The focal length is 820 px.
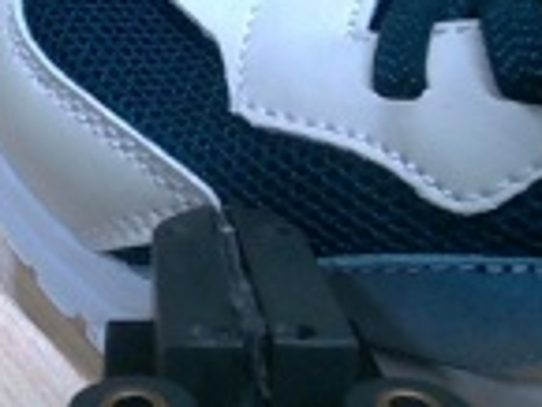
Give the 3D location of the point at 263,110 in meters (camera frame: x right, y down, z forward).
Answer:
(-0.001, -0.013, 0.115)

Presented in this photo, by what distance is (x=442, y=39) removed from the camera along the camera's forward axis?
0.107 metres

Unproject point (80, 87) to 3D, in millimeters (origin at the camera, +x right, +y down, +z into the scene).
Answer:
(-29, -18, 121)

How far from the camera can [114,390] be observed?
0.069 meters

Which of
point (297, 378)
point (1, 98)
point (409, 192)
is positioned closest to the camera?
point (297, 378)

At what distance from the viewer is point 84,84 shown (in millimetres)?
122

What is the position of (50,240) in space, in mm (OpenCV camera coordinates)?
(-37, 6, 132)

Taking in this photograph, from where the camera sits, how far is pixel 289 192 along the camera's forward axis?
0.106 metres

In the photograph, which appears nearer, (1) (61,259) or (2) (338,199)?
(2) (338,199)

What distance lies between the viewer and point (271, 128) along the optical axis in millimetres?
112

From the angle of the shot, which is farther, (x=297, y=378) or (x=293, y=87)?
(x=293, y=87)

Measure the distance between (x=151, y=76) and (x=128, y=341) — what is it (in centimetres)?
4.9

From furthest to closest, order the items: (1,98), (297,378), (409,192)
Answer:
1. (1,98)
2. (409,192)
3. (297,378)

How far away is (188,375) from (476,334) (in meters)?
0.051

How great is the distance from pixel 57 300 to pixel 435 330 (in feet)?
0.214

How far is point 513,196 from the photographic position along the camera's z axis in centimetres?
10.2

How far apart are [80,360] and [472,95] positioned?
0.077 m

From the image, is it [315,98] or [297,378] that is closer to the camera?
[297,378]

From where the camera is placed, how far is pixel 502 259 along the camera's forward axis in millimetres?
104

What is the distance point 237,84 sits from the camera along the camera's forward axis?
0.117 m

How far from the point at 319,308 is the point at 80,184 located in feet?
0.190

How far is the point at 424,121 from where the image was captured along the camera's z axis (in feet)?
0.348
